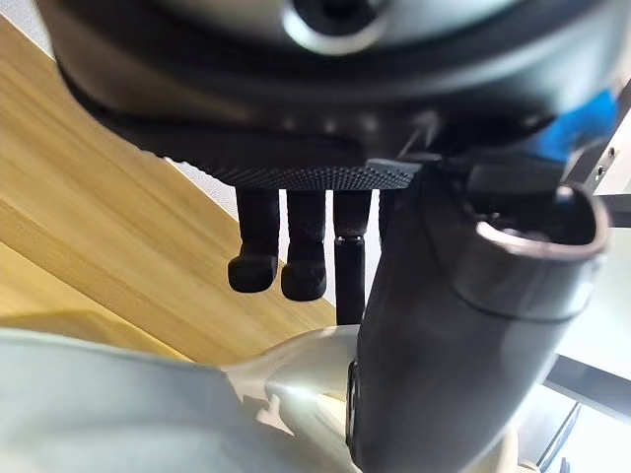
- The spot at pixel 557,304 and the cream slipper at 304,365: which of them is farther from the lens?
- The cream slipper at 304,365
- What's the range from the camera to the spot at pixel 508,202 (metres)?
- 0.052 metres
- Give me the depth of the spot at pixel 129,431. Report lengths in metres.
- 0.135 metres
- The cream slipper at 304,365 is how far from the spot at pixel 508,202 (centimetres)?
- 16.7 centimetres
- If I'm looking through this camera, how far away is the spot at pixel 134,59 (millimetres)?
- 42 millimetres
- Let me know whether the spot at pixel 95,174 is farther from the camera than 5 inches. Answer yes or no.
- Yes
